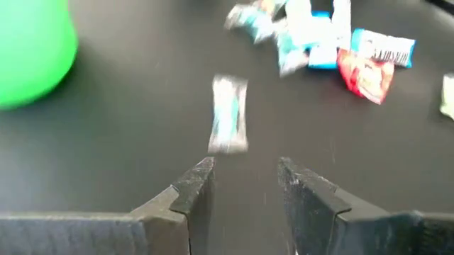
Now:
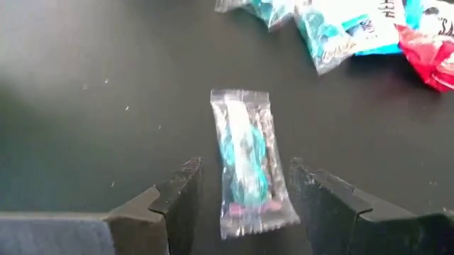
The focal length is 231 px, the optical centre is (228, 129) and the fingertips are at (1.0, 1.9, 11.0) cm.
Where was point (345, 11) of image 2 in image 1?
[307, 36]
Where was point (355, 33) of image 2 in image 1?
[311, 52]
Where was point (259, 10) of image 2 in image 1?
[251, 31]
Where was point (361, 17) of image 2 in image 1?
[317, 41]
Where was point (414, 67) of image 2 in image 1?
[344, 79]
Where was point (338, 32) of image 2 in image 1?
[299, 50]
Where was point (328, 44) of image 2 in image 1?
[290, 56]
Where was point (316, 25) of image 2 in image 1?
[285, 44]
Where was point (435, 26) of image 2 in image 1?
[369, 52]
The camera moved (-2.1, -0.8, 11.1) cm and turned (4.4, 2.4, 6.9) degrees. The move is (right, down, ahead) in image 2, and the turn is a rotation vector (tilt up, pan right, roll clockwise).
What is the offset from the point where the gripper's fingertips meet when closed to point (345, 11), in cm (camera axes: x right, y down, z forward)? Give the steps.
Match in image 1: (307, 36)
Lens distortion: small
Corrected for the turn = (307, 36) rotated by (-4.4, -2.4, -6.9) degrees = (284, 49)
Disparity in x = 284 − 345 = -61 px
Pixels from centre = 284 − 228 = 56 px
Depth = (focal length × move right − pixels from centre × move ahead) ÷ disparity = (231 × (-2.1) − 56 × 11.1) ÷ (-61) = (-485.1 − 621.6) ÷ (-61) = -1106.7 ÷ (-61) = 18.1 cm
Right of the camera = (x − centre x) × depth ÷ focal length = (345 − 228) × 18.1 ÷ 231 = 9.2 cm
Down from the camera = (y − centre y) × depth ÷ focal length = (11 − 129) × 18.1 ÷ 231 = -9.2 cm
Offset = (right, down, depth) − fingertips = (9.2, -9.2, 18.1) − (1.0, 1.9, 11.0) = (8.2, -11.1, 7.1) cm
Between the fingers? no
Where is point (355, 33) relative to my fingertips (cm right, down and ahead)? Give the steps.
Match in image 1: (311, 52)
Lens distortion: small
Corrected for the turn = (311, 52) rotated by (-4.4, -2.4, -6.9) degrees = (290, 64)
Disparity in x = 290 − 355 = -65 px
Pixels from centre = 290 − 228 = 62 px
Depth = (focal length × move right − pixels from centre × move ahead) ÷ disparity = (231 × (-2.1) − 62 × 11.1) ÷ (-65) = (-485.1 − 688.2) ÷ (-65) = -1173.3 ÷ (-65) = 18.1 cm
Right of the camera ≈ 10.1 cm
Down from the camera ≈ -7.6 cm
Offset = (right, down, depth) − fingertips = (10.1, -7.6, 18.1) − (1.0, 1.9, 11.0) = (9.1, -9.5, 7.1) cm
Between the fingers? no
